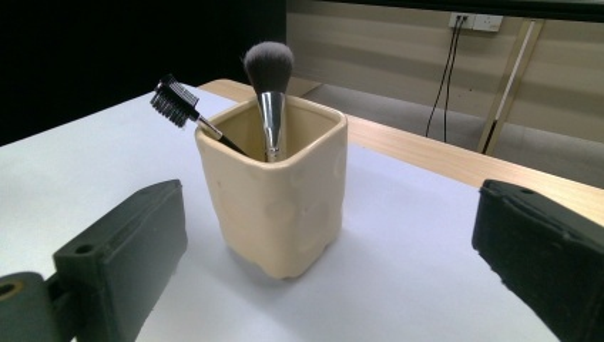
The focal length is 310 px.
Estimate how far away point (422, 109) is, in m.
1.45
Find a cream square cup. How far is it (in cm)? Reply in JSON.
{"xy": [278, 200], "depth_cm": 17.6}
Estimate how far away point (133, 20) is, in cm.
76.5
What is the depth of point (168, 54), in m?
0.87
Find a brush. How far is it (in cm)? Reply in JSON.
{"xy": [173, 101], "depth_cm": 17.9}
